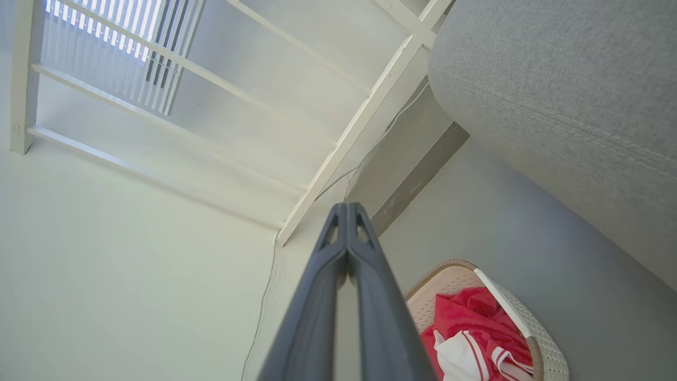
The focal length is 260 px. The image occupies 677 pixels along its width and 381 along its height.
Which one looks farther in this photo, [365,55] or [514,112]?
[365,55]

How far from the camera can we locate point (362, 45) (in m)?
0.891

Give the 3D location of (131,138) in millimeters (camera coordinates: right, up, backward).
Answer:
(-694, 173, -845)

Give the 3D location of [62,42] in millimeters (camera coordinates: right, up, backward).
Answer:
(-854, 460, -742)

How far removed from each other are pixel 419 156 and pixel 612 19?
58.1 cm

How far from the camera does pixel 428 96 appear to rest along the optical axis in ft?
2.714

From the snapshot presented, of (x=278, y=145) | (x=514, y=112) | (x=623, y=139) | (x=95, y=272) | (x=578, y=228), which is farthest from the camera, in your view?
(x=278, y=145)

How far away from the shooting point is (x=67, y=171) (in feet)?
2.501

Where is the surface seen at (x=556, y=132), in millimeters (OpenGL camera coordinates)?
(168, 45, -194)

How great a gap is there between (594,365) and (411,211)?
50.1cm

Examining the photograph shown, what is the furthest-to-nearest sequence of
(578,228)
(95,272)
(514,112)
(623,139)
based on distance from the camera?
(95,272)
(578,228)
(514,112)
(623,139)

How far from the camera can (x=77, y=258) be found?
73.6 cm

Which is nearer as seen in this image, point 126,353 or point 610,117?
point 610,117

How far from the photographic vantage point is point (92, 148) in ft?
2.567

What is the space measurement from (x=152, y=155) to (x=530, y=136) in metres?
1.030

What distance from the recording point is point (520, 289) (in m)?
0.437

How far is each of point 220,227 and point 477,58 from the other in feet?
3.008

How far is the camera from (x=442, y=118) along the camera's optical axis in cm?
71.3

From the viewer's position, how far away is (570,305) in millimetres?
371

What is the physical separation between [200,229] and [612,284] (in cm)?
103.0

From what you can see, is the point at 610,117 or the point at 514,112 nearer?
the point at 610,117

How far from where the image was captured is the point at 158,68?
31.89 inches

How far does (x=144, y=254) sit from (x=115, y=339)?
0.257m
